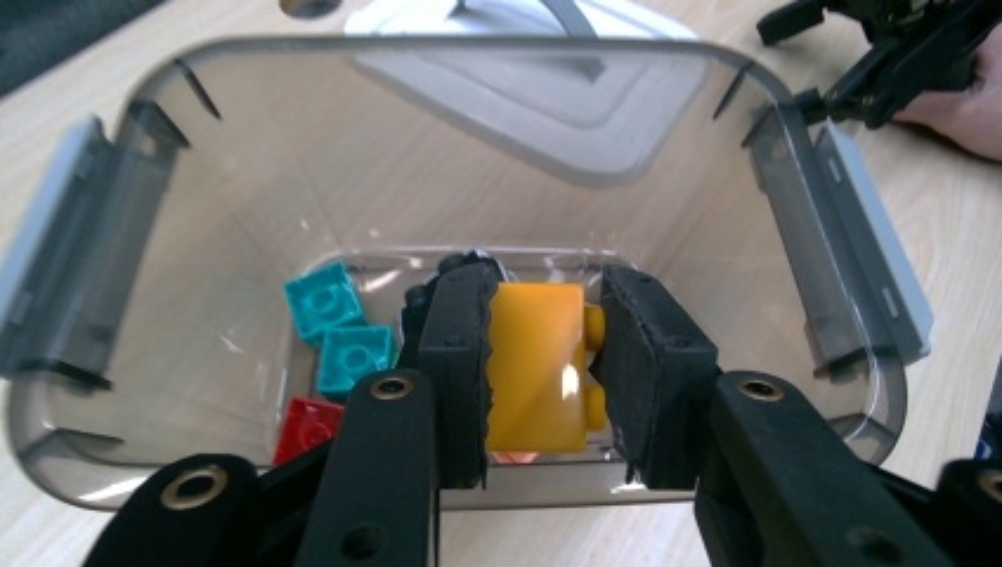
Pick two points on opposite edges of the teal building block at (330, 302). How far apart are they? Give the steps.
True size ≈ 3.1 cm
Edges: (294, 317), (353, 293)
Size in pixels = √((353 − 294)² + (317 − 293)²) = 64 px
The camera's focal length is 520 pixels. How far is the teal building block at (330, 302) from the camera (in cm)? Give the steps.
Depth = focal length × true size ÷ size in pixels = 520 × 3.1 ÷ 64 = 25.2 cm
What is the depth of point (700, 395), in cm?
7.9
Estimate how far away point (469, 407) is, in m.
0.081
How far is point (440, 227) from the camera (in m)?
0.303
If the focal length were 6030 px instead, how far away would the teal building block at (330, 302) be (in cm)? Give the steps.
Depth = focal length × true size ÷ size in pixels = 6030 × 3.1 ÷ 64 = 292.1 cm
